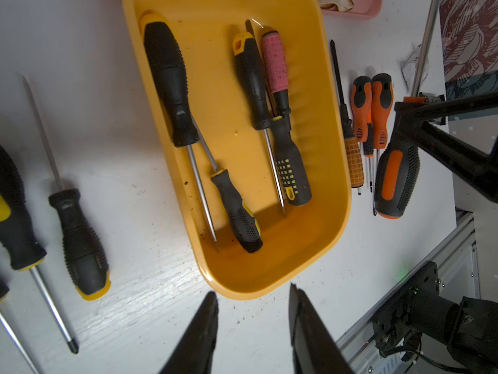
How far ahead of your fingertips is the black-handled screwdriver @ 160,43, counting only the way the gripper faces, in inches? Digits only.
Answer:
5.1
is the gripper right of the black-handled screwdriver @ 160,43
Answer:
yes
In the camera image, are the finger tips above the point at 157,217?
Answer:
no
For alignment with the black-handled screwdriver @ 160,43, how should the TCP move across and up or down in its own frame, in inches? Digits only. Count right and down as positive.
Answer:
-2.8, -3.6
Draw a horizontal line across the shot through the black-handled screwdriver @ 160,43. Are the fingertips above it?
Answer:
no
